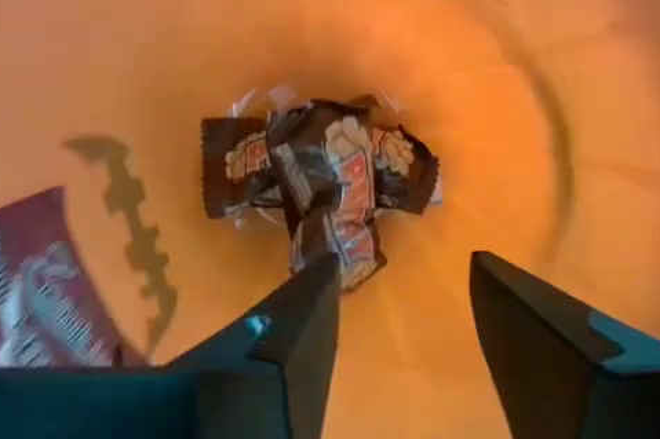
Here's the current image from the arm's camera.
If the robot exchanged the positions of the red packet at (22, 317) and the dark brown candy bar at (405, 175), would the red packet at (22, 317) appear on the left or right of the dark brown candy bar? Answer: Right
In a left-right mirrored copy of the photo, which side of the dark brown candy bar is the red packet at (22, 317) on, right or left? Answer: Right
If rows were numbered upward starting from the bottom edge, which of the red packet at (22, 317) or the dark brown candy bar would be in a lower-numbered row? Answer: The red packet
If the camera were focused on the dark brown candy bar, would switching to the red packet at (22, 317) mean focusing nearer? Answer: Yes
